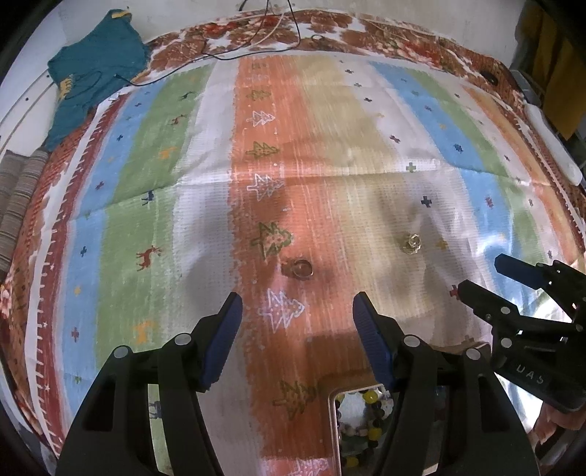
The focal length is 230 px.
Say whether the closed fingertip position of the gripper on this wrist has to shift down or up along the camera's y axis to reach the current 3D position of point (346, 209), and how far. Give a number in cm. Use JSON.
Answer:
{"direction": "up", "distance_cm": 7.0}

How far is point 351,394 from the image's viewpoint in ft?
0.536

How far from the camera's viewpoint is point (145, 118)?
1.018 feet

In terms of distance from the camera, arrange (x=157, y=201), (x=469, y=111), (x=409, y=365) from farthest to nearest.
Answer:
(x=469, y=111) → (x=157, y=201) → (x=409, y=365)

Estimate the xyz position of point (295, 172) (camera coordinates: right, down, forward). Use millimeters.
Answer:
(-2, -82, 258)

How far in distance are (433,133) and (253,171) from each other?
31.4 centimetres

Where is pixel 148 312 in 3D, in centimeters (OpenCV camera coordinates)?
(-15.1, 7.2, 18.4)

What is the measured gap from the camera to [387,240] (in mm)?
229

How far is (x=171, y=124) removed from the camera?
297mm

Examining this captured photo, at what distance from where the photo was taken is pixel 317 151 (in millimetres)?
274

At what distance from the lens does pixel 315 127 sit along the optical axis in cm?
29.3

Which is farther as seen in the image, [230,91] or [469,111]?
[469,111]

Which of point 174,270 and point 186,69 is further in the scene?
point 186,69

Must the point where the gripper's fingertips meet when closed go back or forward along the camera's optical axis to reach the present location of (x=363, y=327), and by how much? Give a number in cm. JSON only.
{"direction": "back", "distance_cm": 3.0}

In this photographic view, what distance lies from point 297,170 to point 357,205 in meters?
0.083

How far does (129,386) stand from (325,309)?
6.81 inches

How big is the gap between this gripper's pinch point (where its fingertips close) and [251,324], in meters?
0.078

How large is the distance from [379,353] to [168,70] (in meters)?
0.710

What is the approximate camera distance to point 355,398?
16.2 centimetres

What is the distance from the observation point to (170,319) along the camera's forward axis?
0.602 feet

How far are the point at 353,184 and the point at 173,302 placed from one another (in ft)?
0.769

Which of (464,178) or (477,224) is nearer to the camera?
(477,224)

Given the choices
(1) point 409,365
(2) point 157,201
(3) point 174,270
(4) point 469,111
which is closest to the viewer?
(1) point 409,365

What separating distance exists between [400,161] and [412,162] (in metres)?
0.019

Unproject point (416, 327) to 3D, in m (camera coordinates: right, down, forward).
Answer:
(0.121, 0.087, 0.193)

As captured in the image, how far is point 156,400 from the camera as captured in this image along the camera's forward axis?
147 millimetres

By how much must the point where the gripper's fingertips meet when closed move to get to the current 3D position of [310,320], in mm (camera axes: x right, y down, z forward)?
(13, 37, 65)
